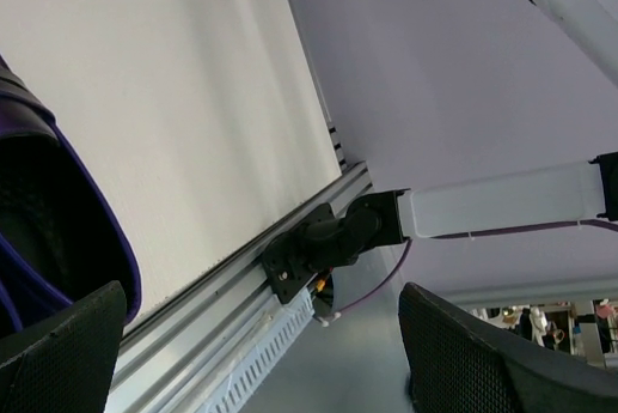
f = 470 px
range to the purple shoe at (0, 165) from gripper tips (inches): 8.8
